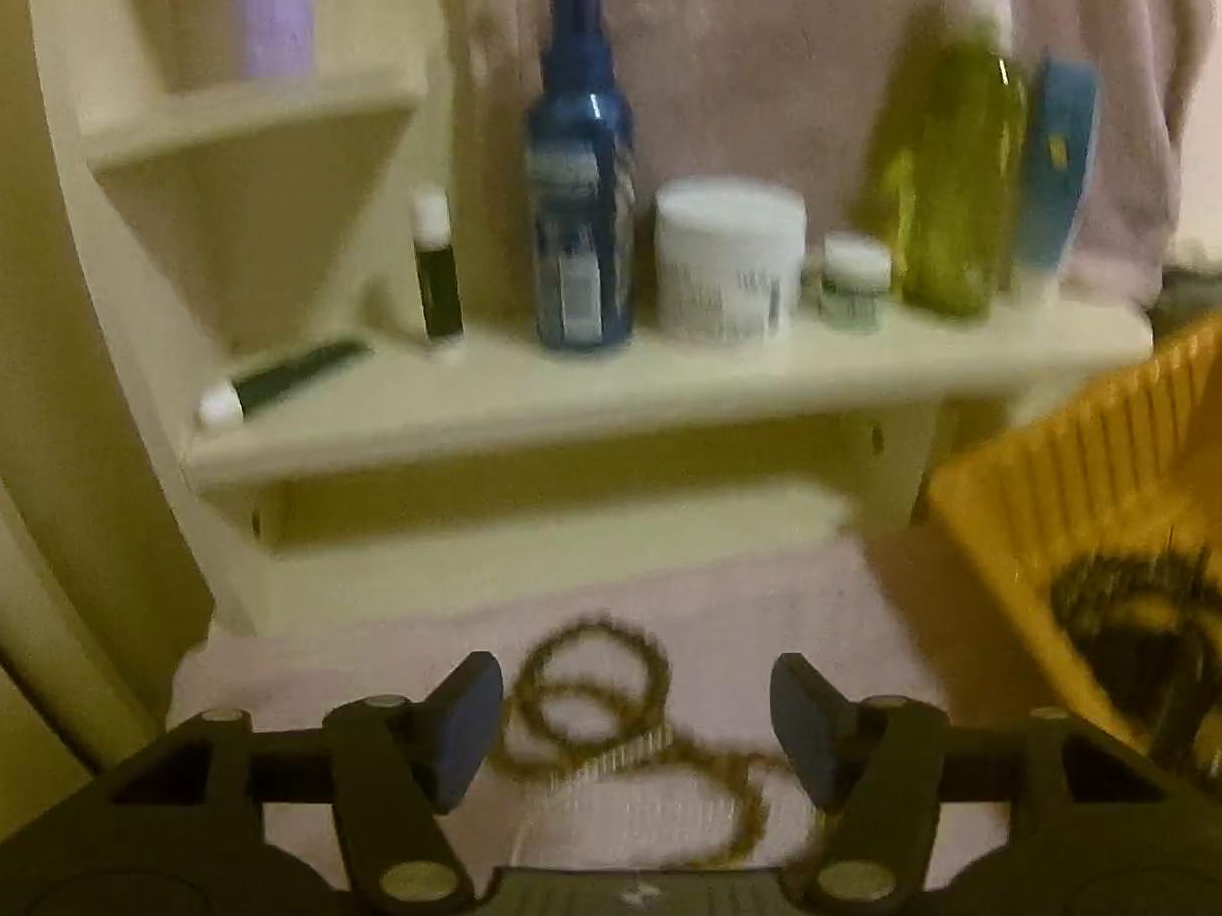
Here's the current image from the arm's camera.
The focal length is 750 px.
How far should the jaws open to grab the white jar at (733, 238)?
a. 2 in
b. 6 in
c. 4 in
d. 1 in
a.
